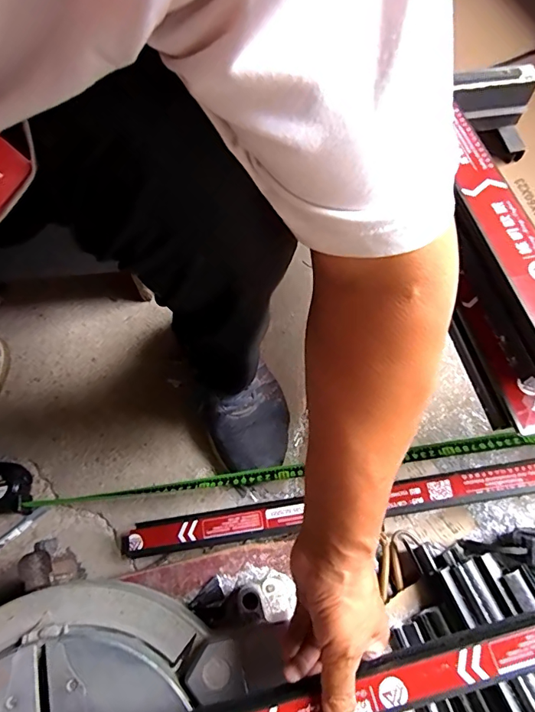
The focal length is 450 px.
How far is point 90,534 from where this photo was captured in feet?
1.829

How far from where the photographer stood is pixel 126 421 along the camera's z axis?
2.059 ft

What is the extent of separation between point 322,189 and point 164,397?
1.651 feet

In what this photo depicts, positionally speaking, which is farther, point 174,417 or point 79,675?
point 174,417

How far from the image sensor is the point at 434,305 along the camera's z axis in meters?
0.255

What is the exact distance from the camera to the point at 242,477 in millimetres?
549

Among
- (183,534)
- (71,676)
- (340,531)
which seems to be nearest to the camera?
(340,531)

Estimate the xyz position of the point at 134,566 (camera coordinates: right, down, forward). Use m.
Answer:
(-0.166, 0.262, 0.540)

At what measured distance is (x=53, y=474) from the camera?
591 millimetres

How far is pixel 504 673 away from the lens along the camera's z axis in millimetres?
351

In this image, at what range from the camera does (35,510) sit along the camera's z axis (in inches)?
22.25

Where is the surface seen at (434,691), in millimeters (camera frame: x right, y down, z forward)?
(132, 267, 346)

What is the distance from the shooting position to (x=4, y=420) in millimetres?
633

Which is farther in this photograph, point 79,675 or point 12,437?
point 12,437

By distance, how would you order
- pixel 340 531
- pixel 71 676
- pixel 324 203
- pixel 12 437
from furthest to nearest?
1. pixel 12 437
2. pixel 71 676
3. pixel 340 531
4. pixel 324 203

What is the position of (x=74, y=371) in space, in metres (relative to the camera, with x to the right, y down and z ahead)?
(-0.288, 0.024, 0.660)

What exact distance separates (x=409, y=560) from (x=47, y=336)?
1.975 feet

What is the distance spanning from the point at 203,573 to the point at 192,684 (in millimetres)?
120

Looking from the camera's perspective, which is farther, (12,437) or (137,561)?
(12,437)

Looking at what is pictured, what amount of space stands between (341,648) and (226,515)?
0.237m

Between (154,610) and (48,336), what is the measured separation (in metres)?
0.441

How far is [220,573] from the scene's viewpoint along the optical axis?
506mm

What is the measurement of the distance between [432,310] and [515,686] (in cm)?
43.1
